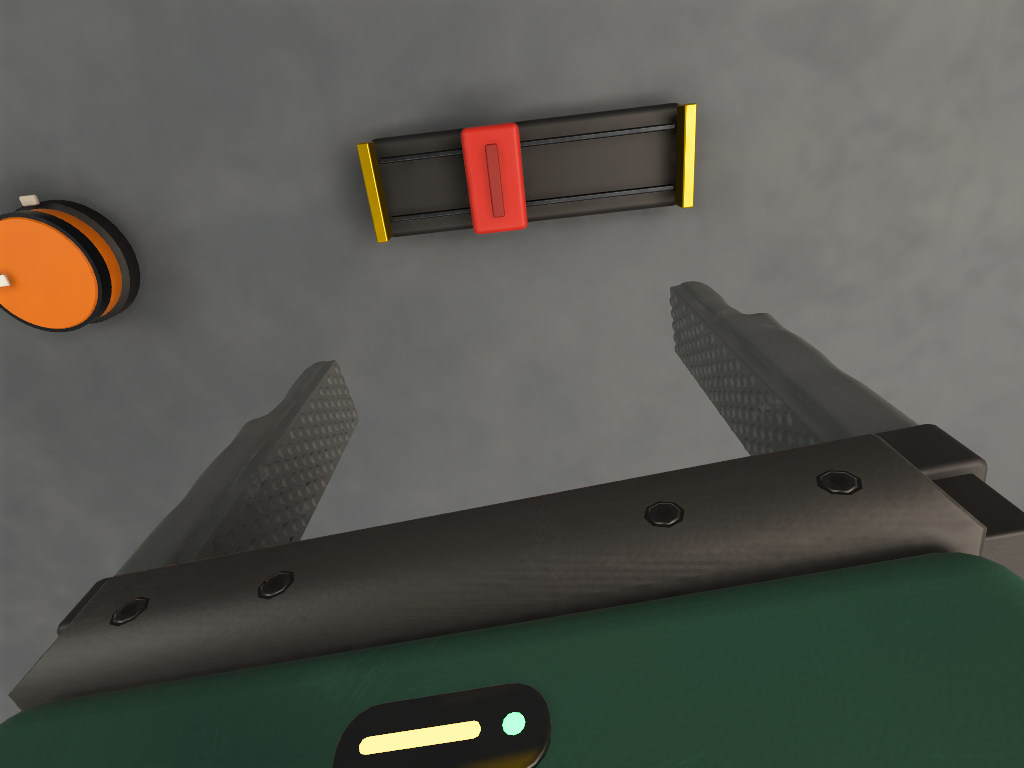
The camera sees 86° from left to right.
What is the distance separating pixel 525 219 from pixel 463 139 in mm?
48

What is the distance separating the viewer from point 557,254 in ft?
1.04

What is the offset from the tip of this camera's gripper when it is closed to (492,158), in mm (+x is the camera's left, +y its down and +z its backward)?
(7, -99, -80)

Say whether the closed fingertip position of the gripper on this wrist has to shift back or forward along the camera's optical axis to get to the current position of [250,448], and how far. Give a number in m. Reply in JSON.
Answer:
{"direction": "back", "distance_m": 0.051}

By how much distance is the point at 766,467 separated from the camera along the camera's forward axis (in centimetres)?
7.1

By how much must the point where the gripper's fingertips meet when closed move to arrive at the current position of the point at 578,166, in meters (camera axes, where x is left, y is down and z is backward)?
(-0.036, -0.103, -0.100)

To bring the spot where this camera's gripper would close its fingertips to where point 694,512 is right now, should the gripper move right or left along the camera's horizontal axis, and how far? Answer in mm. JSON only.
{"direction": "right", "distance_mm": 24}

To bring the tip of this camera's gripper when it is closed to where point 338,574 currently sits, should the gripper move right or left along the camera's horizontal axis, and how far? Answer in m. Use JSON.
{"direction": "left", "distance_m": 0.020}

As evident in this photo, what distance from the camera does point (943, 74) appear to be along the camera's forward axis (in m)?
0.28

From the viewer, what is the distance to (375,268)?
0.32 metres

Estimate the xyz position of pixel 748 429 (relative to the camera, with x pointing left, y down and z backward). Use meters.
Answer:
(-0.054, 0.010, -0.126)

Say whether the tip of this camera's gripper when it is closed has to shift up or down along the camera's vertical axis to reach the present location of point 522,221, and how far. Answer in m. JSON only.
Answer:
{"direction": "up", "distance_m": 0.073}

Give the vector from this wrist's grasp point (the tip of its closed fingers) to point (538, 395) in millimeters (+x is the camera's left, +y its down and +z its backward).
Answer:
(-19, 17, -172)

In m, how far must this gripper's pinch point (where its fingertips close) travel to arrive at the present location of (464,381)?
0.17

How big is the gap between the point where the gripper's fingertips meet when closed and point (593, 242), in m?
0.15

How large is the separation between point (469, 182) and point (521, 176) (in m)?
0.03

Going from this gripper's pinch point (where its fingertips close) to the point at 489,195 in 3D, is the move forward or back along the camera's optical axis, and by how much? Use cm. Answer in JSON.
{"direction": "forward", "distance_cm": 8.9}

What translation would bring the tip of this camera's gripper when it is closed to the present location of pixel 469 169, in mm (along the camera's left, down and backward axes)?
(19, -95, -84)

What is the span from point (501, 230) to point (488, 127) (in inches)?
1.89

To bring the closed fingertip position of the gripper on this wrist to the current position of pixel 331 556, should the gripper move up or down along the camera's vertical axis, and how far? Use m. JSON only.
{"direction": "down", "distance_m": 0.032}
